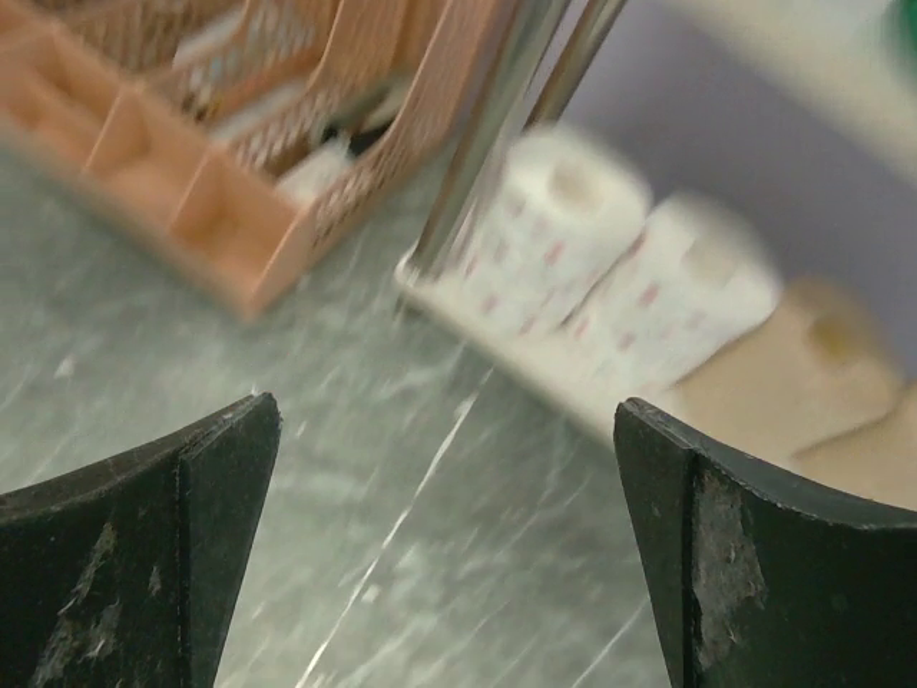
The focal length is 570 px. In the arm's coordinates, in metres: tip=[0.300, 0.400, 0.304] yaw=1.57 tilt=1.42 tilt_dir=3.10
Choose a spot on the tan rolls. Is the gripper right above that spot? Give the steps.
Tan rolls: pixel (824, 360)
Going straight down, the gripper lands at: (348, 568)
Gap right in the image: about 0.301 m
Gap up in the image: about 0.126 m
Image right, in the arm's axes = (cos(yaw), sin(yaw)) = (cos(1.57), sin(1.57)) = (0.001, 1.000)
Image up, in the arm's axes = (-sin(yaw), cos(yaw)) = (-1.000, 0.001)
Move = gap right * image right + gap up * image up = 0.301 * (0.001, 1.000) + 0.126 * (-1.000, 0.001) = (-0.126, 0.301) m
Goal = tip + move = (0.300, 0.400) + (-0.126, 0.301) = (0.174, 0.701) m
Distance to move = sqrt((-0.126)^2 + 0.301^2) = 0.326 m
Lined up (within 0.02 m)? 0.326 >= 0.02, so no
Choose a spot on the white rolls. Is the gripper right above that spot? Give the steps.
White rolls: pixel (573, 215)
Going straight down, the gripper lands at: (348, 568)
Gap right in the image: about 0.105 m
Gap up in the image: about 0.192 m
Image right, in the arm's axes = (cos(yaw), sin(yaw)) = (cos(1.57), sin(1.57)) = (0.001, 1.000)
Image up, in the arm's axes = (-sin(yaw), cos(yaw)) = (-1.000, 0.001)
Move = gap right * image right + gap up * image up = 0.105 * (0.001, 1.000) + 0.192 * (-1.000, 0.001) = (-0.192, 0.105) m
Goal = tip + move = (0.300, 0.400) + (-0.192, 0.105) = (0.108, 0.505) m
Distance to move = sqrt((-0.192)^2 + 0.105^2) = 0.219 m
Lined up (within 0.02 m)? 0.219 >= 0.02, so no
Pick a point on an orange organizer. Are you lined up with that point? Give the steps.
Orange organizer: pixel (260, 215)
Going straight down, the gripper lands at: (348, 568)
Gap right in the image: about -0.103 m
Gap up in the image: about 0.252 m
Image right, in the arm's axes = (cos(yaw), sin(yaw)) = (cos(1.57), sin(1.57)) = (0.001, 1.000)
Image up, in the arm's axes = (-sin(yaw), cos(yaw)) = (-1.000, 0.001)
Move = gap right * image right + gap up * image up = -0.103 * (0.001, 1.000) + 0.252 * (-1.000, 0.001) = (-0.252, -0.103) m
Goal = tip + move = (0.300, 0.400) + (-0.252, -0.103) = (0.048, 0.297) m
Distance to move = sqrt((-0.252)^2 + (-0.103)^2) = 0.272 m
Lined up (within 0.02 m)? 0.272 >= 0.02, so no
